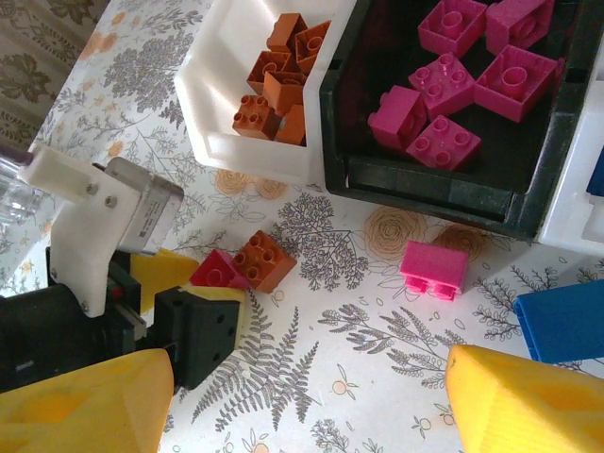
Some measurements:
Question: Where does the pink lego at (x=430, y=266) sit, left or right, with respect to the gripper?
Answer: From the hand's current position, the pink lego at (x=430, y=266) is to the right.

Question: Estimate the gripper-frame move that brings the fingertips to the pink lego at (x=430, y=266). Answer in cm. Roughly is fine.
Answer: The fingertips will meet the pink lego at (x=430, y=266) after a gripper-frame move of 7 centimetres right, 3 centimetres down and 10 centimetres forward.

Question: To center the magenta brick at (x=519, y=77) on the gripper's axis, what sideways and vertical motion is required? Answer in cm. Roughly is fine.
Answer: In its own frame, the gripper should go toward the magenta brick at (x=519, y=77) by 13 centimetres right and 6 centimetres up.

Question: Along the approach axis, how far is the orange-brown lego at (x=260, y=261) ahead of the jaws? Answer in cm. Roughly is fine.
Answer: The fingertips would come level with the orange-brown lego at (x=260, y=261) after a forward move of 15 centimetres.

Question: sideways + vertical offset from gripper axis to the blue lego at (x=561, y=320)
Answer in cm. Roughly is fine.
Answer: The sideways and vertical offset from the gripper's axis to the blue lego at (x=561, y=320) is 11 centimetres right and 4 centimetres down.

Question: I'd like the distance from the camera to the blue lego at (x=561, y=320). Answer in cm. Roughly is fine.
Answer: The blue lego at (x=561, y=320) has a depth from the camera of 16 centimetres.

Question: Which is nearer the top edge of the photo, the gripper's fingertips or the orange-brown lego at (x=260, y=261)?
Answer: The orange-brown lego at (x=260, y=261) is closer to the top edge than the gripper's fingertips.

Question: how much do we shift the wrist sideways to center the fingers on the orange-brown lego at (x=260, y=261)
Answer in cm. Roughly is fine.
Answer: Lining my fingers up with the orange-brown lego at (x=260, y=261) takes a sideways move of 3 centimetres left.

